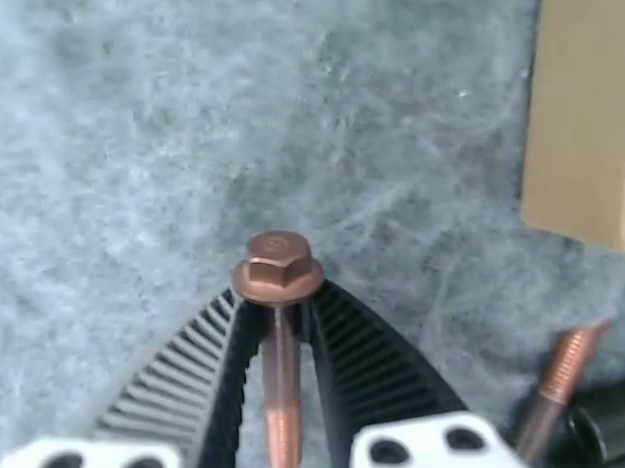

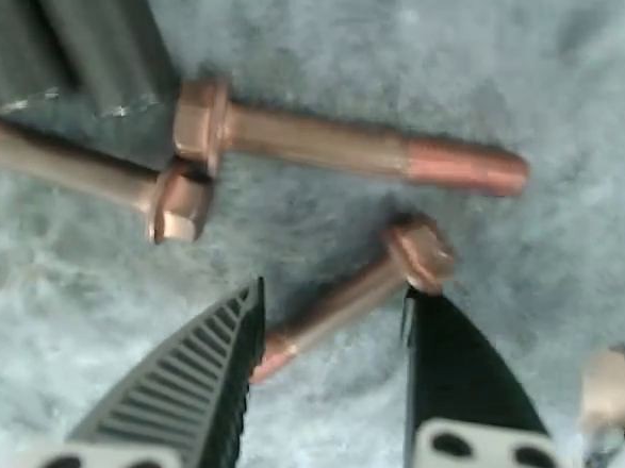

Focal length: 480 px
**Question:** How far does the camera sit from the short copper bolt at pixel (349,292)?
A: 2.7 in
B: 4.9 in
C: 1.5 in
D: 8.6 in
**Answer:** B

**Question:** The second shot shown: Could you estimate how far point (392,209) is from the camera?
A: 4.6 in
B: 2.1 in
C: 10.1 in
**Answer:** A

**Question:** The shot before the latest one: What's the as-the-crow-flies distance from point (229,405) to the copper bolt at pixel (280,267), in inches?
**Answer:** 1.2 in

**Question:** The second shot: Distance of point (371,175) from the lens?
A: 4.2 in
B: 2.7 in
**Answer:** A

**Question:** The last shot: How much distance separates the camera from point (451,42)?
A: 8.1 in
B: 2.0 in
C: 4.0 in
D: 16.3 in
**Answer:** C

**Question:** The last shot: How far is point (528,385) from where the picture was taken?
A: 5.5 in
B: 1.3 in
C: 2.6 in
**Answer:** A

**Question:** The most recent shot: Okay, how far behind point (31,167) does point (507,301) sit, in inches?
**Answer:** 0.8 in

